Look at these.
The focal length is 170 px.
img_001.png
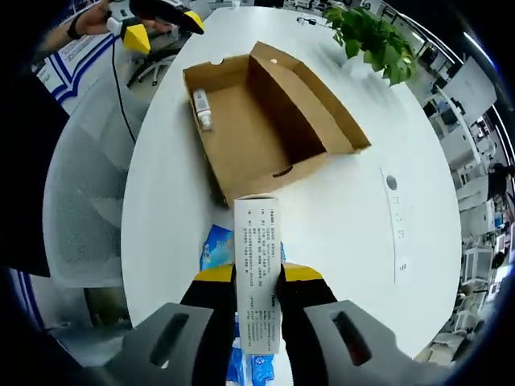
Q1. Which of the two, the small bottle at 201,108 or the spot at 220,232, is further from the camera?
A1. the small bottle at 201,108

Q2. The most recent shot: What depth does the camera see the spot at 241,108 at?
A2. around 337 mm

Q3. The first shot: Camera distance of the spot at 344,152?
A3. around 259 mm

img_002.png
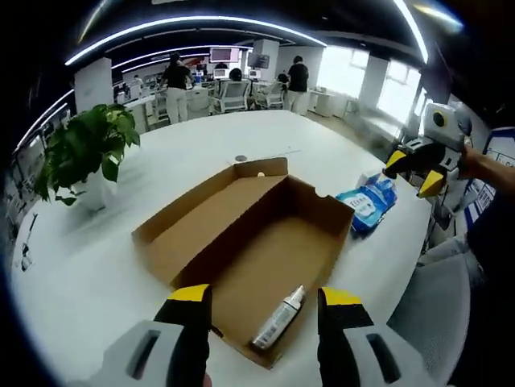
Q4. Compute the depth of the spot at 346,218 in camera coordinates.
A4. around 303 mm

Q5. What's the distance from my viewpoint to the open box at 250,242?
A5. around 318 mm

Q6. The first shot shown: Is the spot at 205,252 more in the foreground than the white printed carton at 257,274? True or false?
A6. false

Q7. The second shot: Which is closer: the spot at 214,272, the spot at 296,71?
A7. the spot at 214,272

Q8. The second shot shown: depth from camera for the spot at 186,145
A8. around 585 mm

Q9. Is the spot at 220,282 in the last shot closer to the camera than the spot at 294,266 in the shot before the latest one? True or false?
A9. false

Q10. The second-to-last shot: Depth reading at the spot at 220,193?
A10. around 281 mm

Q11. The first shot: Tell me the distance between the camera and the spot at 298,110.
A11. around 245 mm

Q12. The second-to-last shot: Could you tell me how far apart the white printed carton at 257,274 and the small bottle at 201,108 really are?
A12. around 315 mm

